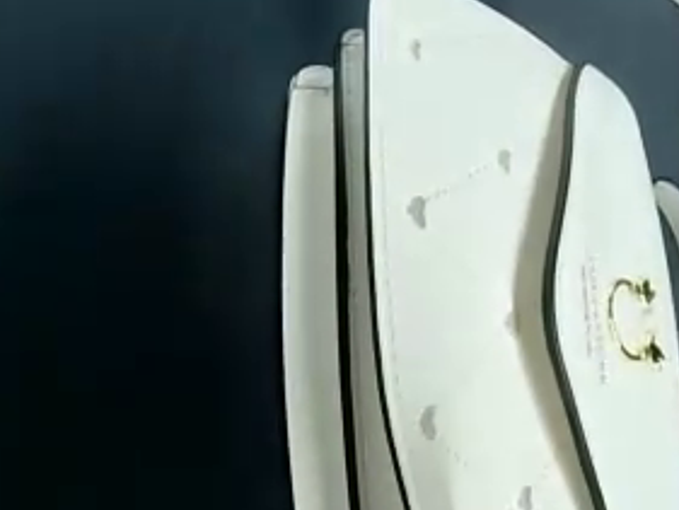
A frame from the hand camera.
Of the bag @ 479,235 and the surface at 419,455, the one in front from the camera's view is the surface at 419,455.
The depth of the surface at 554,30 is 10.4 in.
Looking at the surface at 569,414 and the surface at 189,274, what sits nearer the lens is the surface at 569,414.
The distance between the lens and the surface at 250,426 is 5.4 in.
